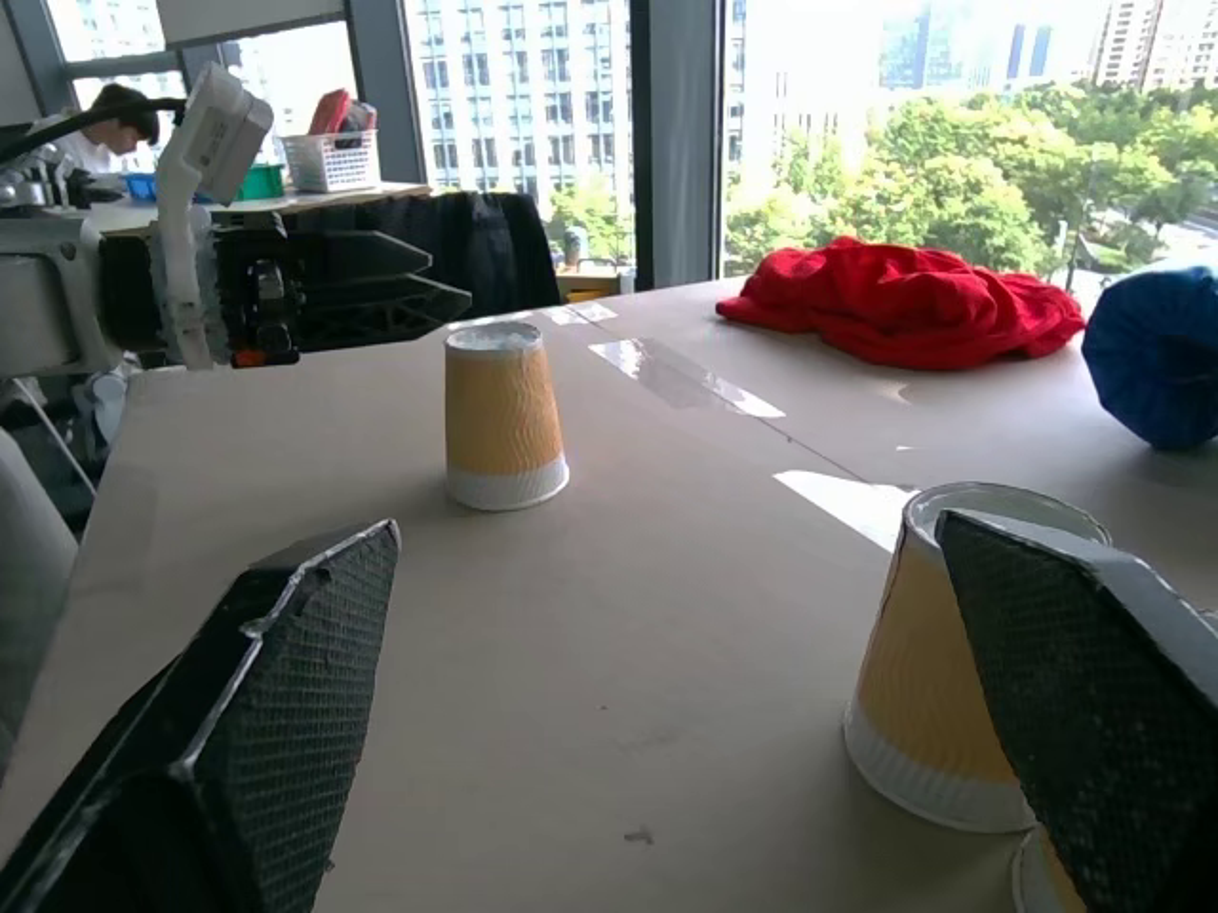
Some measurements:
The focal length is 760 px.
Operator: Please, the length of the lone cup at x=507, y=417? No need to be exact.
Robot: 0.10 m
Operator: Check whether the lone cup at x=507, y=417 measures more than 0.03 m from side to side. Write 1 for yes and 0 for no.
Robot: 1
